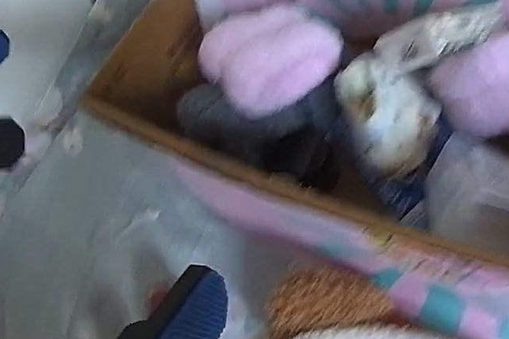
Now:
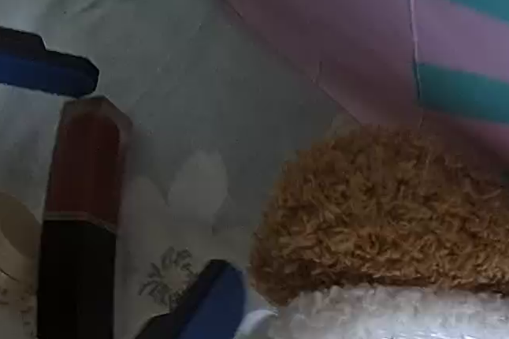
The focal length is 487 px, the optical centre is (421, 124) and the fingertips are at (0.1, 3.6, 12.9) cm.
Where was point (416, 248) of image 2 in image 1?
[327, 310]
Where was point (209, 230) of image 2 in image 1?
[244, 332]
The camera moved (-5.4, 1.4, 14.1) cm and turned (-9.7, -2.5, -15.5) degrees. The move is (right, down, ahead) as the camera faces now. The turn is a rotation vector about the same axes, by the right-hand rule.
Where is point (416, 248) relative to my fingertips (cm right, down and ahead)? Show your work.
Match in image 1: (327, 310)
Lens distortion: too large to triangulate
Depth by eye ≈ 9.1 cm
Right of the camera = (x - centre x) × depth / focal length = (416 - 421) × 9.1 / 487 = -0.1 cm
Down from the camera = (y - centre y) × depth / focal length = (248 - 124) × 9.1 / 487 = 2.3 cm
Offset = (right, down, depth) - fingertips = (-0.1, 2.3, 9.1) - (0.1, 3.6, 12.9) = (-0.2, -1.3, -3.8) cm
Would closing now pinch that exact spot? no
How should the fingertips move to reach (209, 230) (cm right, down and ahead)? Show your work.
Match in image 1: (244, 332)
Lens distortion: too large to triangulate
Depth by eye ≈ 13.9 cm
Right of the camera ≈ -6.6 cm
Down from the camera ≈ 3.3 cm
Offset = (right, down, depth) - fingertips = (-6.6, 3.3, 13.9) - (0.1, 3.6, 12.9) = (-6.7, -0.3, 1.0) cm
Would closing now pinch that exact spot? no
